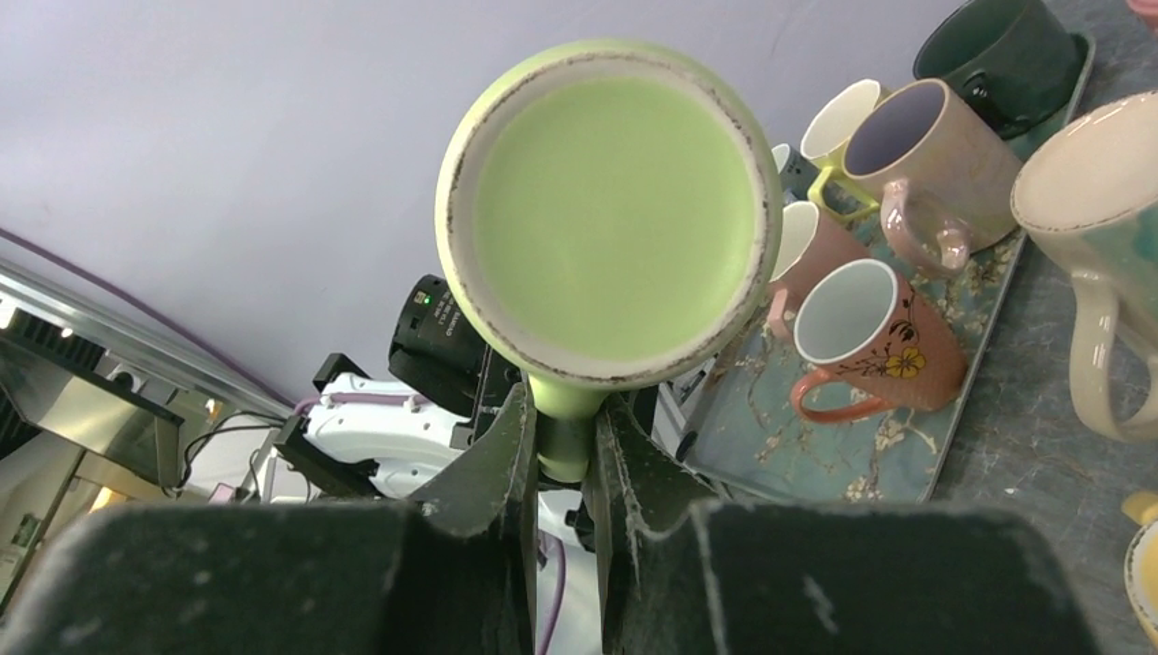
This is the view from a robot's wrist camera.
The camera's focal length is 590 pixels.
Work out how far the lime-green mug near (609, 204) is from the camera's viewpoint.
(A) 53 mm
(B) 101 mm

B

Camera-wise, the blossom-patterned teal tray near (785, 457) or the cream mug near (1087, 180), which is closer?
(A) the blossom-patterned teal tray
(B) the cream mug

B

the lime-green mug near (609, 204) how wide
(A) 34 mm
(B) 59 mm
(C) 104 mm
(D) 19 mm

B

